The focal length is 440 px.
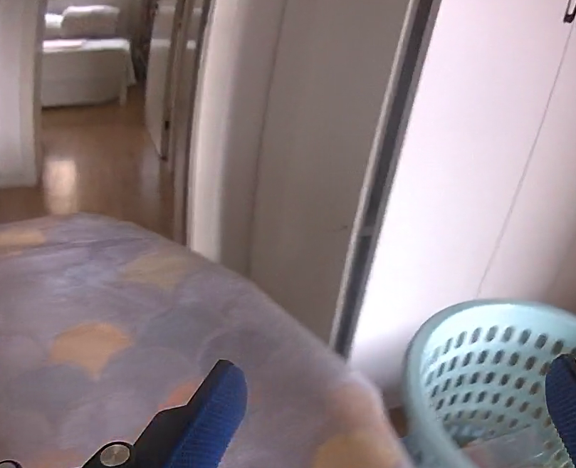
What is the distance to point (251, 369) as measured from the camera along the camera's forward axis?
0.264m

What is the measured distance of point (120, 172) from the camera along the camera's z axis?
236.9cm

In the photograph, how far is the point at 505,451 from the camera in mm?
405

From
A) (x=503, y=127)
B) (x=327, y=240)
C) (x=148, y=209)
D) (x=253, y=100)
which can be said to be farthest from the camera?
(x=148, y=209)

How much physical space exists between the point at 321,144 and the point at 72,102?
124.69 inches

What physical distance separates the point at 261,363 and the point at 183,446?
0.626ft

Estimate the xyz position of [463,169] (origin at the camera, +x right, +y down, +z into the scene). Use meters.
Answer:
(0.302, -0.115, 0.716)

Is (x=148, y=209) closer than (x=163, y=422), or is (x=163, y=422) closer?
(x=163, y=422)

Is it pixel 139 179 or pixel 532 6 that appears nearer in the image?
pixel 532 6

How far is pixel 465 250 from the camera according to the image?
0.834m

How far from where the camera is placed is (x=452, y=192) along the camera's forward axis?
73.2cm

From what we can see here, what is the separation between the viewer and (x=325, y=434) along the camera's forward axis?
0.744 ft

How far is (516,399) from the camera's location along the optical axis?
1.394 ft

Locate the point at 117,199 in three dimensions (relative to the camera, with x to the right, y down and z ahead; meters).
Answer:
(-0.861, -0.169, 2.074)

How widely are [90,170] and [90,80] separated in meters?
1.350

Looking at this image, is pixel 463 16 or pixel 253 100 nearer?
pixel 463 16

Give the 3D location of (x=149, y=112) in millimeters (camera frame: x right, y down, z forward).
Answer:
(-1007, -835, 2917)

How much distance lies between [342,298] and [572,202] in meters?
0.642

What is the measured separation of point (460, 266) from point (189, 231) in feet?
2.519

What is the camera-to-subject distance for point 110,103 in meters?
3.451

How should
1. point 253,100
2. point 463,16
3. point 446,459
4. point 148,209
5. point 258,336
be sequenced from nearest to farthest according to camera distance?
1. point 446,459
2. point 258,336
3. point 463,16
4. point 253,100
5. point 148,209

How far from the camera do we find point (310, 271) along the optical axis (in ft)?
3.091

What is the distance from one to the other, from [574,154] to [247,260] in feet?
3.229
